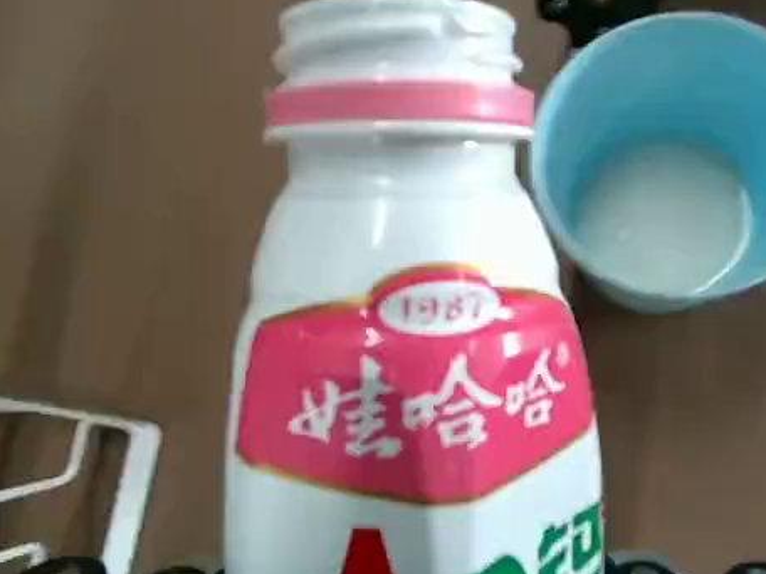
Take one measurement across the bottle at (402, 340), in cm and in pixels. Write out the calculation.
True size ≈ 4.6 cm
Endpoints: (236, 340), (580, 340)
Size in the image = 580 - 236 = 344 px
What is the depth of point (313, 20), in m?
0.09
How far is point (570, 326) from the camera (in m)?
0.09
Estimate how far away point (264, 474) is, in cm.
8.0
